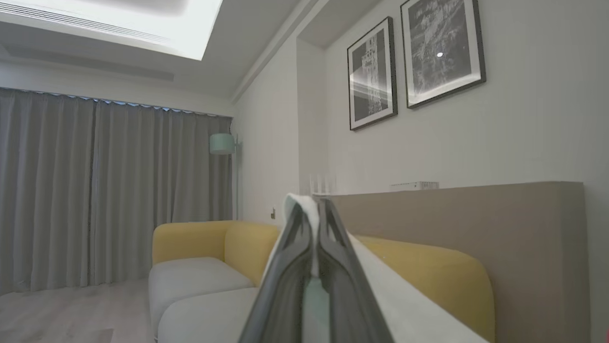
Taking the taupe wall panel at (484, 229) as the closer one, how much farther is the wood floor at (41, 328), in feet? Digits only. 2.9
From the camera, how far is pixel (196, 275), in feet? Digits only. 6.0
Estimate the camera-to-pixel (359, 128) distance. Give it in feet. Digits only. 6.2
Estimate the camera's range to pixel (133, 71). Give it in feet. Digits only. 10.4
